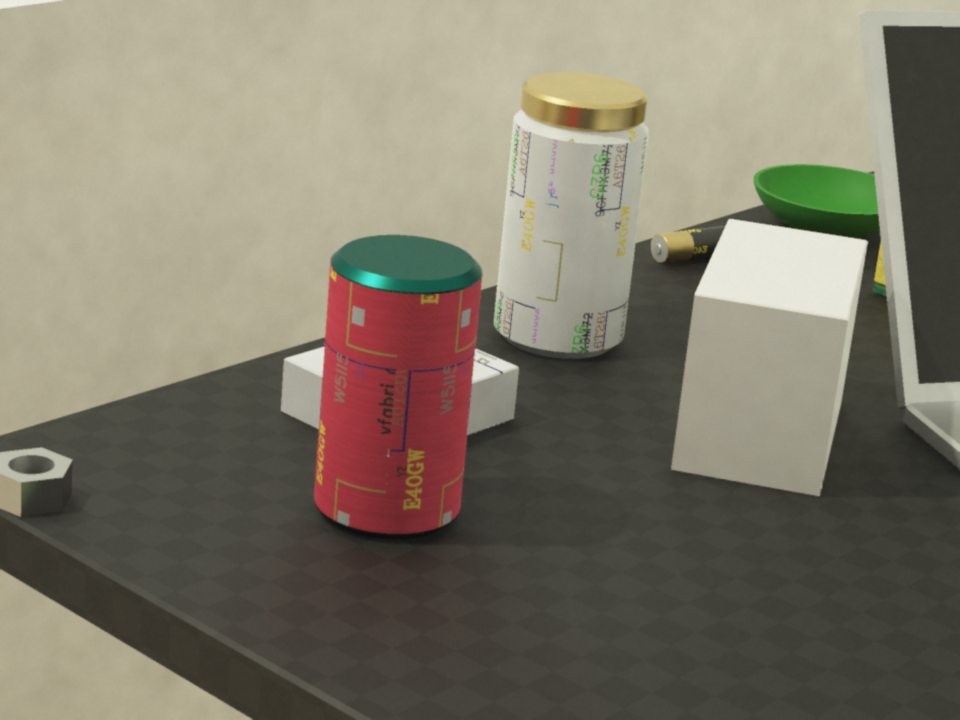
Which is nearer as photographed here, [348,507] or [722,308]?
[348,507]

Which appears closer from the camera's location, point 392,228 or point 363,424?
point 363,424

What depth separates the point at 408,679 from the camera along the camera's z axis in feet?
2.802

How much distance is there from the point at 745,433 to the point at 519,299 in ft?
0.596

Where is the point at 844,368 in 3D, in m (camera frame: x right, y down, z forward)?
(0.184, 0.004, 1.102)

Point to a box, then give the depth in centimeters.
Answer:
[768,357], 102.8 centimeters

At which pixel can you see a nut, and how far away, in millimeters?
(34, 482), 949 millimeters

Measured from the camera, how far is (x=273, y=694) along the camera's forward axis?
857 mm

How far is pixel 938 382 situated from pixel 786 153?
0.910 meters

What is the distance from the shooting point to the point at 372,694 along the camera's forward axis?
2.760 ft

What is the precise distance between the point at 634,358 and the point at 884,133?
0.589 feet

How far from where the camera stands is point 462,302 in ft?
3.054

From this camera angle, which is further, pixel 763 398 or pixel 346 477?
pixel 763 398

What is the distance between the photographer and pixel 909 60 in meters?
1.163

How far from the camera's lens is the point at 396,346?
92.6 cm

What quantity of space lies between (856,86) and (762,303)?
3.659 ft

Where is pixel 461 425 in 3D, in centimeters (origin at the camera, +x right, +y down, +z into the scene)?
(-0.8, 2.9, 96.0)

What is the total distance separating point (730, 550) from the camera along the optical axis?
0.985 meters

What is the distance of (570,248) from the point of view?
1.154 metres
